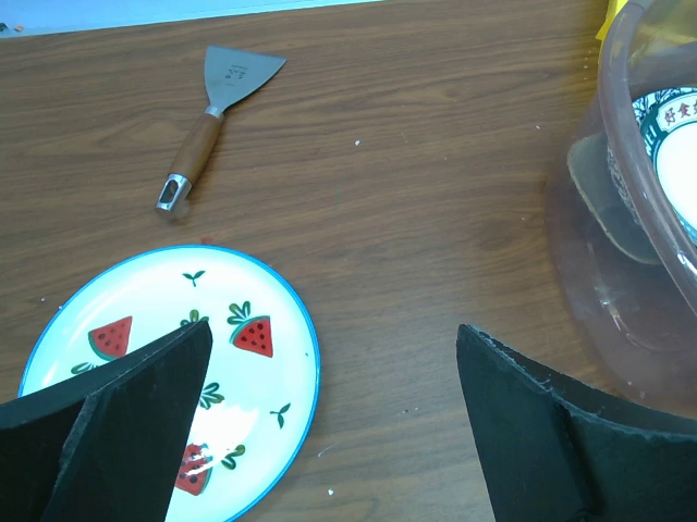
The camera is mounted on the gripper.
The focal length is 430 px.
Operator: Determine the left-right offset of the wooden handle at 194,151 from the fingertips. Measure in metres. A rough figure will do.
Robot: left 0.14 m
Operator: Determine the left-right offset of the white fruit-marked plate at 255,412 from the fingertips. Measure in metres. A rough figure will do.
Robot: left 0.06 m
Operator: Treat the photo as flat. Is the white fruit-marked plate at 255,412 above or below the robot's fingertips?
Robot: below
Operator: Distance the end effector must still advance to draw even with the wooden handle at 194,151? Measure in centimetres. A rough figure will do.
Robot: 25 cm
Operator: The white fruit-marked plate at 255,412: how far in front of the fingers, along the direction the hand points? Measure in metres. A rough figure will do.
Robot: 0.04 m
